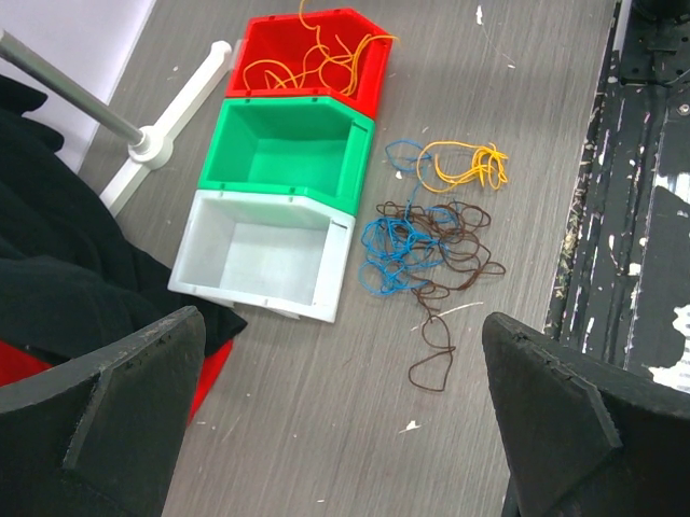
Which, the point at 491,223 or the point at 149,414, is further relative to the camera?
the point at 491,223

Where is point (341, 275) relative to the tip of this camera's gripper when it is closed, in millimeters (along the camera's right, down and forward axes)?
(-3, -1, 356)

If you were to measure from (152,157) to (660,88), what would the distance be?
24.59 inches

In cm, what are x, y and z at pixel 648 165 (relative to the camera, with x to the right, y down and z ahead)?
(30.6, -9.4, 46.4)

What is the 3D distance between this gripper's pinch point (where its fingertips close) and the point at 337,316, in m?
0.376

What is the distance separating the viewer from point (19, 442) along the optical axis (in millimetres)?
66

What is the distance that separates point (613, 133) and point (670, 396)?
0.493 m

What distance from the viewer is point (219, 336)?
1.778 feet

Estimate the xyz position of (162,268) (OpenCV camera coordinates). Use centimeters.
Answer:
(-24.1, 1.4, 61.5)

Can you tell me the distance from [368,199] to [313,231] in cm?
7.6

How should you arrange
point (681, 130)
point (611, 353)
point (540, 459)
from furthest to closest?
point (681, 130), point (611, 353), point (540, 459)

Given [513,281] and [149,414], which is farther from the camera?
[513,281]

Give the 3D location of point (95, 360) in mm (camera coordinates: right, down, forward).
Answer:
(-53, 22, 98)

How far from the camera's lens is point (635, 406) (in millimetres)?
70

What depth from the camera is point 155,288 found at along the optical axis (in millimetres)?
583

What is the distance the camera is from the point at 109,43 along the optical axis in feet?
2.477

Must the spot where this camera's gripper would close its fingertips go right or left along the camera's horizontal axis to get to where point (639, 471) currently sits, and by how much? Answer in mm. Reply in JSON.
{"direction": "right", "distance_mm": 45}

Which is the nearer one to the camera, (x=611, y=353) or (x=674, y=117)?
(x=611, y=353)

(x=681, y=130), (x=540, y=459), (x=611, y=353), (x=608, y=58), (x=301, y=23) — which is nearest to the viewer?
(x=540, y=459)

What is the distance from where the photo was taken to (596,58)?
516 mm

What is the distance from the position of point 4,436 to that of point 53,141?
0.687 meters

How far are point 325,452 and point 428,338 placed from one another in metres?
0.161

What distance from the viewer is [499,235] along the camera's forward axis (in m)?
0.492

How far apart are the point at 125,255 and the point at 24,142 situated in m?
0.174

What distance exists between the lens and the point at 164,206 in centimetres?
65.1

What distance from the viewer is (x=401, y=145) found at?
0.561 metres

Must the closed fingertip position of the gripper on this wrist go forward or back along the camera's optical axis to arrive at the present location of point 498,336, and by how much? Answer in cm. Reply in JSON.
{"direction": "back", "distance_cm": 1.8}
